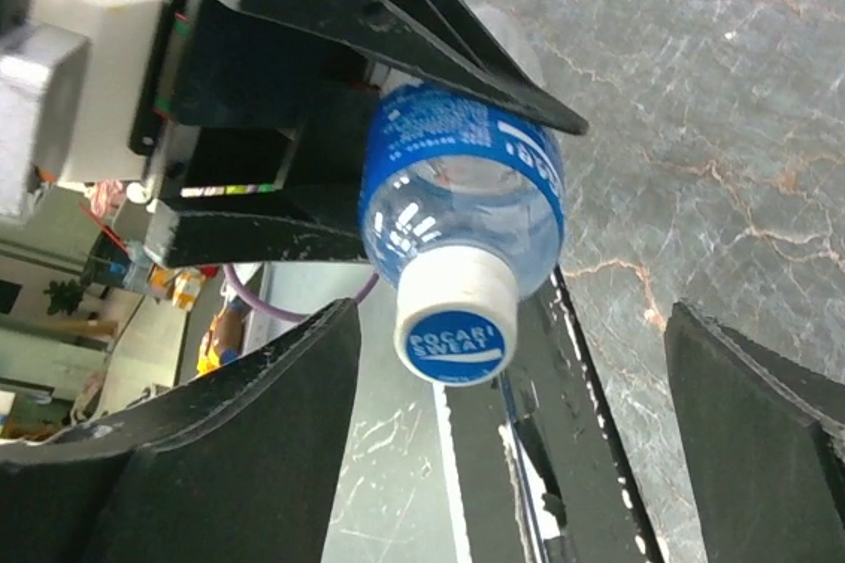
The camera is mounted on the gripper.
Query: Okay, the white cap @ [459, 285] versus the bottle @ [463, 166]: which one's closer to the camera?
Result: white cap
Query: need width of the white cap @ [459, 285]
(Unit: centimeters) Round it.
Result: 3
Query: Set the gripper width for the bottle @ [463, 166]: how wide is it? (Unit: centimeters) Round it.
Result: 6
